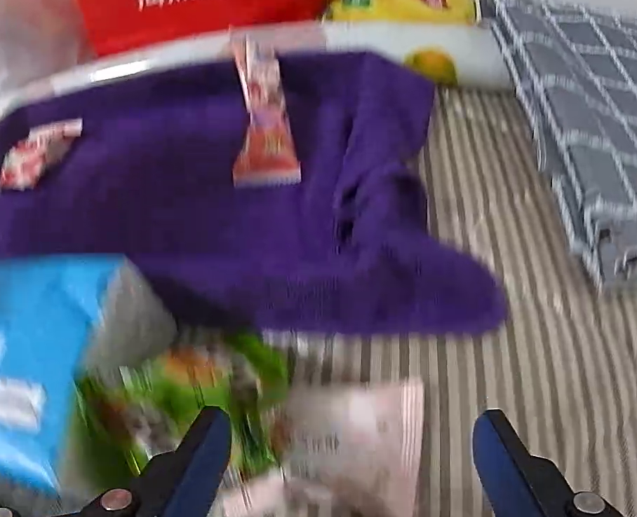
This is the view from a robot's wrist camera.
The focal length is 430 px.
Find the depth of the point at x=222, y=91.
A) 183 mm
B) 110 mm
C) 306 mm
C
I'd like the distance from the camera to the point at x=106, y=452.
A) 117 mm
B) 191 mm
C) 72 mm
A
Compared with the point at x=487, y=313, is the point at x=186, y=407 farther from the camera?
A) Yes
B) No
B
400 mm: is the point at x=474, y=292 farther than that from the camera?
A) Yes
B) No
B
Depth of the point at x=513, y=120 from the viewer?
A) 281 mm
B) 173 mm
A
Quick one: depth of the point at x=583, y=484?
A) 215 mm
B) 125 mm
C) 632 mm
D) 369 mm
B
